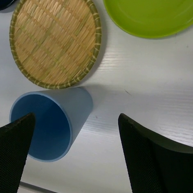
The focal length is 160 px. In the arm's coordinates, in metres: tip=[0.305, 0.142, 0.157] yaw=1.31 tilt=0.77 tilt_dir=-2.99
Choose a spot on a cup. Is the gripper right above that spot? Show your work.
Cup: pixel (52, 122)
Spot straight below the gripper: (109, 93)
Gap right in the picture ≈ -0.078 m
Gap up in the picture ≈ -0.044 m
Picture right, in the arm's axes = (cos(yaw), sin(yaw)) = (cos(1.31), sin(1.31)) = (0.258, 0.966)
Picture up, in the arm's axes = (-sin(yaw), cos(yaw)) = (-0.966, 0.258)
Move = gap right × picture right + gap up × picture up = -0.078 × (0.258, 0.966) + (-0.044) × (-0.966, 0.258) = (0.022, -0.087) m
Target = tip + move = (0.305, 0.142) + (0.022, -0.087) = (0.327, 0.055) m
Distance to move = √(0.022² + (-0.087)²) = 0.090 m
Lined up (within 0.02 m)? 0.090 ≥ 0.02, so no
